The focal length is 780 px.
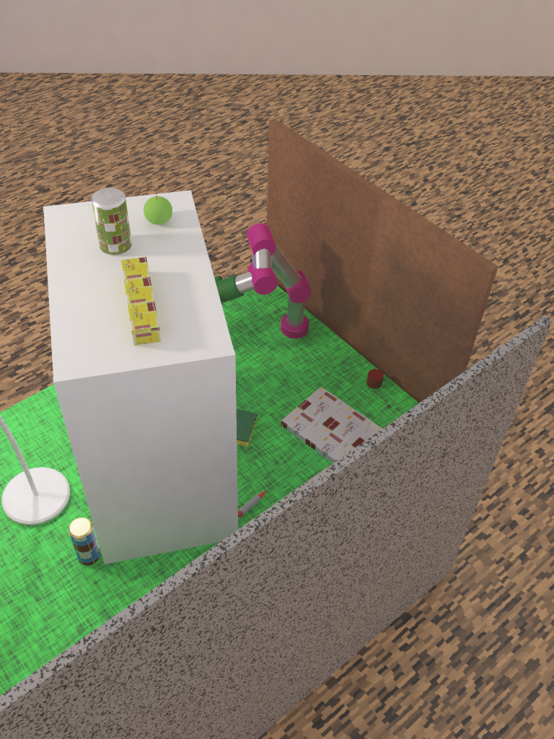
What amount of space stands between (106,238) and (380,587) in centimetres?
116.0

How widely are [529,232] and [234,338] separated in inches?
79.53

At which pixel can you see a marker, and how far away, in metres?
[250, 504], 1.930 metres

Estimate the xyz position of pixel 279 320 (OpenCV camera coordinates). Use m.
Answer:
(0.008, -0.150, 2.390)

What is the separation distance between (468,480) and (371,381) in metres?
0.391

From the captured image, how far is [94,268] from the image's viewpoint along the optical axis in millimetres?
1544

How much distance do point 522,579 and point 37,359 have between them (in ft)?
6.500

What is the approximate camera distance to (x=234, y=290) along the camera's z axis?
208.3 centimetres

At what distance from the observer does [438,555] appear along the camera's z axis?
228.0 centimetres

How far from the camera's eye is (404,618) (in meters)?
2.415

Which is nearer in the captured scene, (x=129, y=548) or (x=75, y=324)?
(x=75, y=324)

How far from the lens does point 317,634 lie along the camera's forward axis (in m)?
1.938

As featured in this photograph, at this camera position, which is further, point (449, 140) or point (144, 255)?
point (449, 140)

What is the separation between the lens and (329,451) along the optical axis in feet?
6.691

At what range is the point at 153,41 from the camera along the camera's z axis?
14.833 ft

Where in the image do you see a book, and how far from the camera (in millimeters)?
[329,425], 2097 millimeters

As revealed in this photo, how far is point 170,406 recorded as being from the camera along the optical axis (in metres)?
1.462

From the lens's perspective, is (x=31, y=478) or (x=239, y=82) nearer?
(x=31, y=478)

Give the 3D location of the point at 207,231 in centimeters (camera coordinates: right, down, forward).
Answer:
(-32.9, -65.3, 367.1)
